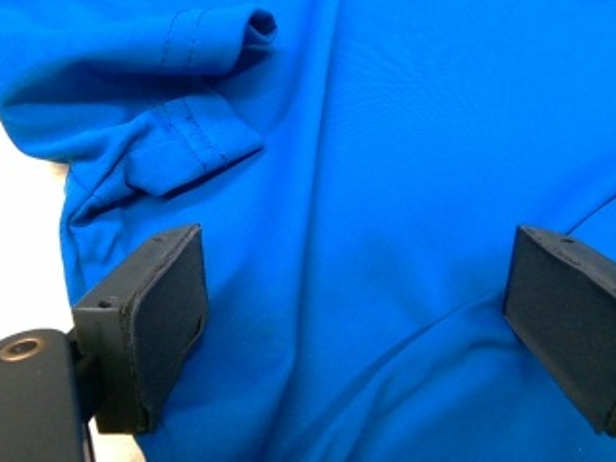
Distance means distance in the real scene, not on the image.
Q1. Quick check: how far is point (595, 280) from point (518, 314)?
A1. Approximately 1.0 inches

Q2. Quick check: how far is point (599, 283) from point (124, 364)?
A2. Approximately 3.2 inches

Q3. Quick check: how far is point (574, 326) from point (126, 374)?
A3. Approximately 3.2 inches

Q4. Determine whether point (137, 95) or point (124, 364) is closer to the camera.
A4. Point (124, 364)

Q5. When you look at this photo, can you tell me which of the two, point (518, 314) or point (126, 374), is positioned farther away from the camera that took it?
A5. Point (518, 314)

